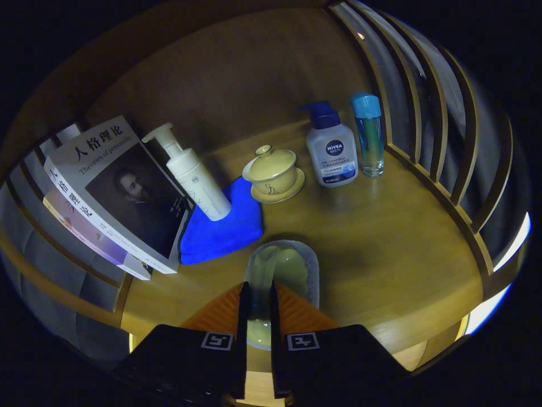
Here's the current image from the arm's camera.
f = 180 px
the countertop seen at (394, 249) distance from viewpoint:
16.5 cm
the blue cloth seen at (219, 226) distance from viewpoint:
25.8 cm
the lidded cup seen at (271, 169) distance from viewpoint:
24.5 cm
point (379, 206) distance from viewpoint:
21.5 cm
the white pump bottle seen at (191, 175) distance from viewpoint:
23.1 cm
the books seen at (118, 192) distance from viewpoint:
18.4 cm
